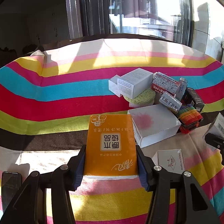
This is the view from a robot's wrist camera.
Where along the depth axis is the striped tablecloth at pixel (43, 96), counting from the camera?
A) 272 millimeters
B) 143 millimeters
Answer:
A) 272 millimeters
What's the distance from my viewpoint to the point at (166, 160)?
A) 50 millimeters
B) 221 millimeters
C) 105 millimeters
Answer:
C) 105 millimeters
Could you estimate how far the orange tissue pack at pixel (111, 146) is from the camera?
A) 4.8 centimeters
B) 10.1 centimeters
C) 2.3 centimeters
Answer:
B) 10.1 centimeters
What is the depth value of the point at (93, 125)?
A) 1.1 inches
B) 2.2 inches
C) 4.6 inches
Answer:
C) 4.6 inches
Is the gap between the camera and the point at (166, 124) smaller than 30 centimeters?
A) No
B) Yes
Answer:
B) Yes
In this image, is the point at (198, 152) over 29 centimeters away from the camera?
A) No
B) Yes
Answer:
A) No
